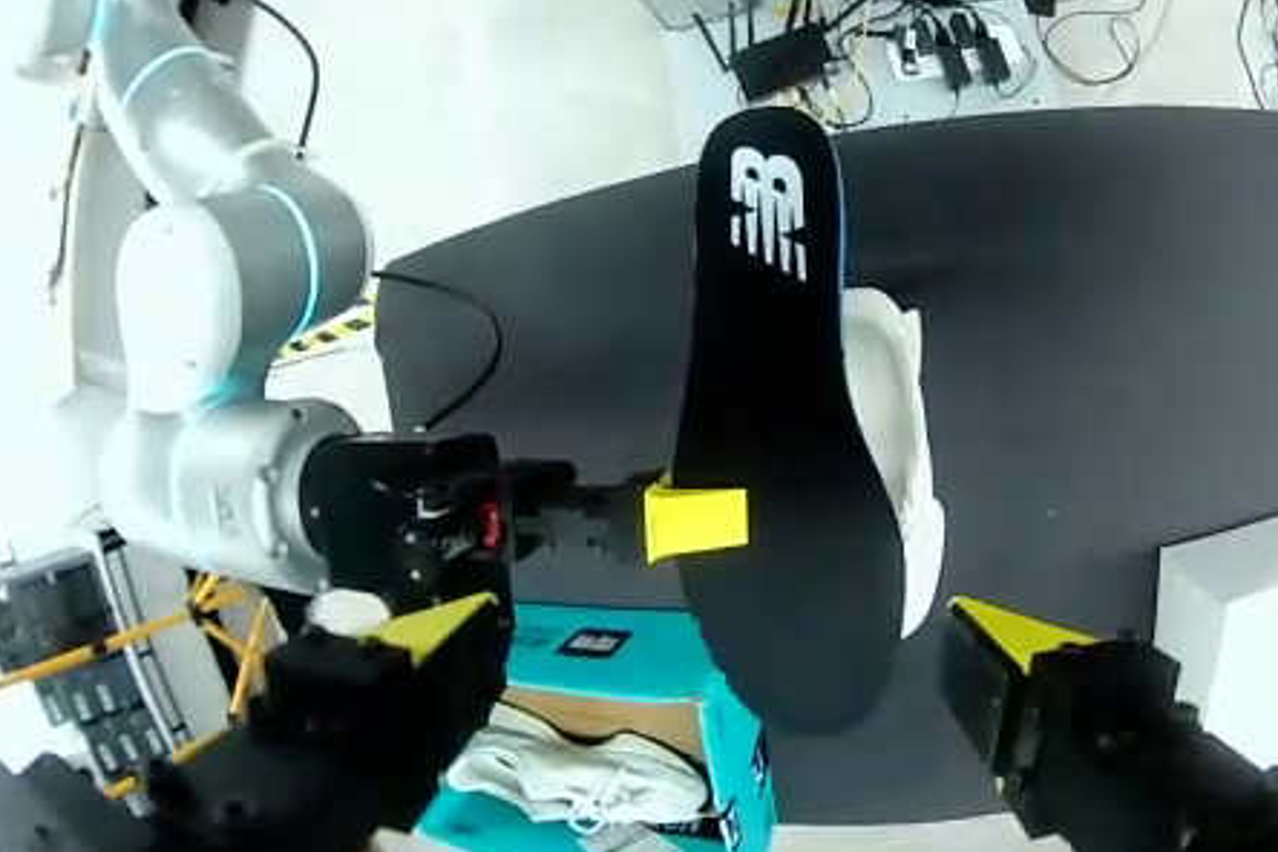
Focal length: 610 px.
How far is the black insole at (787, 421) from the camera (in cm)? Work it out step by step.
True size ≈ 6.6 cm
Edge pixels: (678, 440), (854, 410)
Size in the image = √((854 - 678)² + (440 - 410)²) = 179 px
Distance from the camera = focal length · true size / size in the image = 610 · 6.6 / 179 = 22.5 cm
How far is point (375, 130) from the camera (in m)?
1.55
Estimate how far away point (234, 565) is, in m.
0.21
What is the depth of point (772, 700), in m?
0.23
